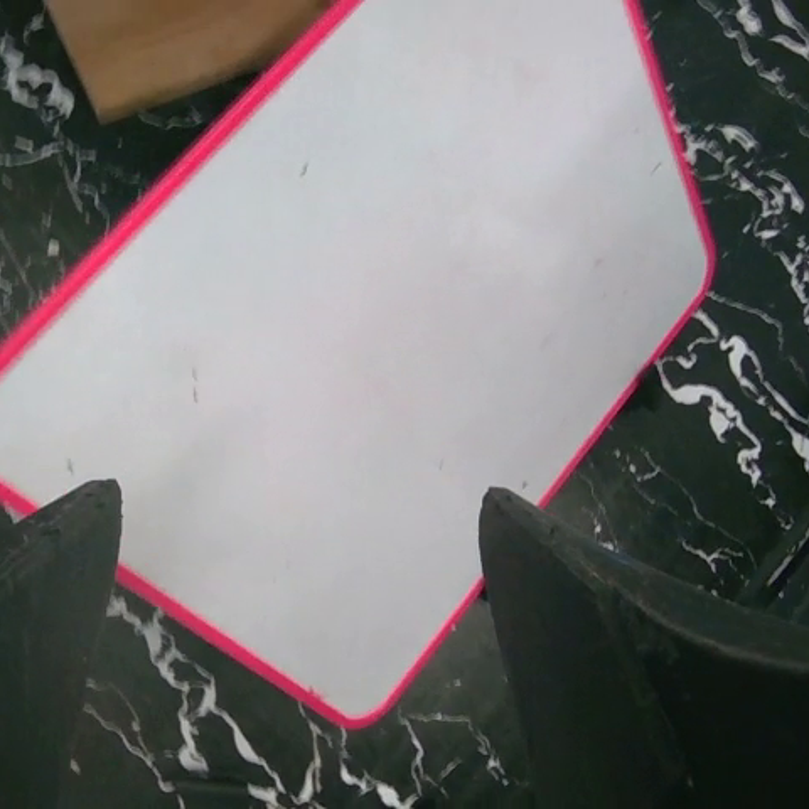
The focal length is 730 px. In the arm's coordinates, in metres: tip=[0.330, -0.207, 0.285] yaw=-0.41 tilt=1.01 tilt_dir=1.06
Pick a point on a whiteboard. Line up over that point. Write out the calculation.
Whiteboard: pixel (363, 324)
Spot straight below the gripper: (240, 502)
Gap right in the picture ≈ 0.050 m
Gap up in the picture ≈ 0.075 m
Picture right, in the arm's axes = (cos(yaw), sin(yaw)) = (cos(-0.41), sin(-0.41)) = (0.917, -0.399)
Picture up, in the arm's axes = (-sin(yaw), cos(yaw)) = (0.399, 0.917)
Move = gap right × picture right + gap up × picture up = 0.050 × (0.917, -0.399) + 0.075 × (0.399, 0.917) = (0.076, 0.049) m
Target = tip + move = (0.330, -0.207) + (0.076, 0.049) = (0.406, -0.158) m
Length of the move = √(0.076² + 0.049²) = 0.090 m
Already lined up (within 0.02 m)? 0.090 ≥ 0.02, so no
